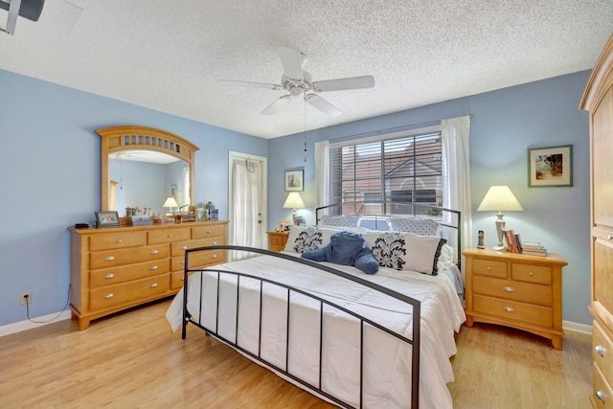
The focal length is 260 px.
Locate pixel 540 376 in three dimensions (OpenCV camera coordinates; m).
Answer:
(1.67, 1.23, 1.83)

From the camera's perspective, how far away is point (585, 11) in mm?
1704

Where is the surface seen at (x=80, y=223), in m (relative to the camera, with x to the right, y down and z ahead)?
(-2.46, 0.21, 2.79)

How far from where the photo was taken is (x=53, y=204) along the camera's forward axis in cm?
273

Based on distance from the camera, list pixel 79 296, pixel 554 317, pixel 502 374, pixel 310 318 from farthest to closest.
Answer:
pixel 79 296
pixel 554 317
pixel 502 374
pixel 310 318

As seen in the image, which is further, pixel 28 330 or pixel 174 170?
pixel 174 170

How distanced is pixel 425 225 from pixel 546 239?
1154 mm

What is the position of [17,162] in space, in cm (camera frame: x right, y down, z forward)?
(-285, -42, 253)

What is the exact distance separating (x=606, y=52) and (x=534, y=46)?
1176mm

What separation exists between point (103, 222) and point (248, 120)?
229 centimetres

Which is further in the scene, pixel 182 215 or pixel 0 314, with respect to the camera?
pixel 182 215

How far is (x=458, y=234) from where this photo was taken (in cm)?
297

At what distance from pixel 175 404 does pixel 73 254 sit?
7.14 ft

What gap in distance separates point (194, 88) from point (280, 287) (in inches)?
92.9

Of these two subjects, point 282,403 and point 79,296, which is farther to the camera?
point 79,296

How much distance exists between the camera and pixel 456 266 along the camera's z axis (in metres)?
2.80

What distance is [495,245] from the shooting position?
9.47 feet

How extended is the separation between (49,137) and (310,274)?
10.1ft

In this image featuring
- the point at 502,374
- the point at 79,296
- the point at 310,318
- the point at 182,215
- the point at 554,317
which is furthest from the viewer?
the point at 182,215

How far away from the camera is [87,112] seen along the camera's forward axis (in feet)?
9.64

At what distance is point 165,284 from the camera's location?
3189mm

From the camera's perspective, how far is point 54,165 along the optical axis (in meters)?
2.73

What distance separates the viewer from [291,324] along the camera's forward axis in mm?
1597
